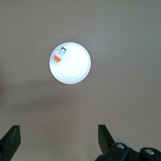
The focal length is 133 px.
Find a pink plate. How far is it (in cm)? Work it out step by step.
Location: (75, 70)
Endpoints: (69, 42), (69, 84)
Apparent span = 84 - 42 = 42 px
Physical span ≈ 18.5 cm
Depth = focal length × physical span / apparent span = 133 × 18.5 / 42 = 58.6 cm
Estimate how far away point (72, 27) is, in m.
0.59
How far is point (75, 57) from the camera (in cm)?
60.0
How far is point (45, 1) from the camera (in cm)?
57.2
